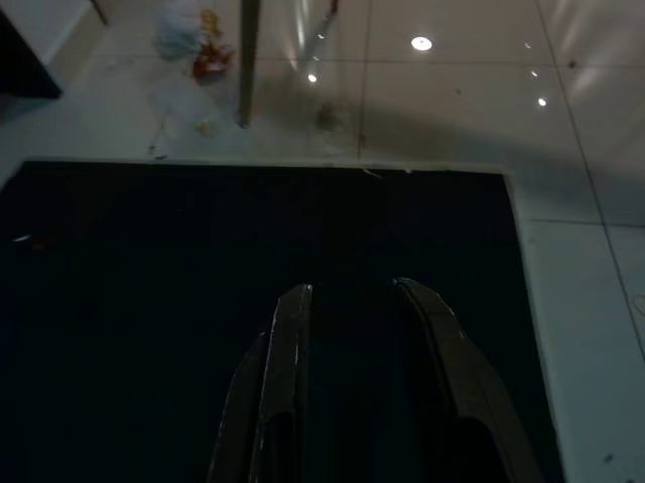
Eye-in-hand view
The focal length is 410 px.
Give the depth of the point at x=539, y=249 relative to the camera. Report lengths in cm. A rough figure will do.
Approx. 91 cm.
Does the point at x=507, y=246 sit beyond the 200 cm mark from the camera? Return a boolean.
False
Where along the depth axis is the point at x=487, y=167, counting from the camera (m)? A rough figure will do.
Approx. 1.02 m.
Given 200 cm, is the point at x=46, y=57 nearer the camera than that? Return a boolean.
True
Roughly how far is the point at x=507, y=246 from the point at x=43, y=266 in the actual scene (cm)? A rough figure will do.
Approx. 104 cm.
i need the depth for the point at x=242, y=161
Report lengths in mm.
Approx. 1069 mm.
